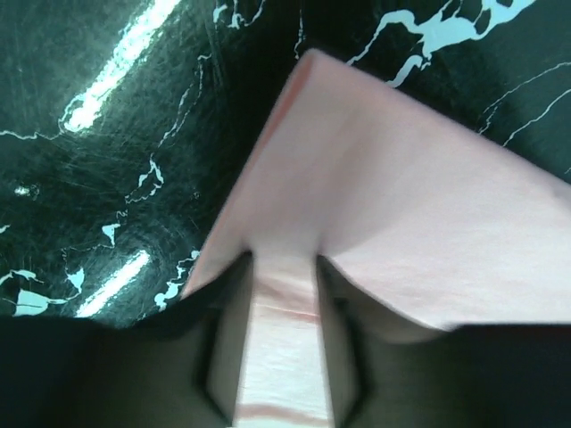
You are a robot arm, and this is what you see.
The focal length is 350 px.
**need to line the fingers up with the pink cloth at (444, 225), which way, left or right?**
right

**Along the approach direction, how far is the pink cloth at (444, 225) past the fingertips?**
approximately 1.2 centimeters

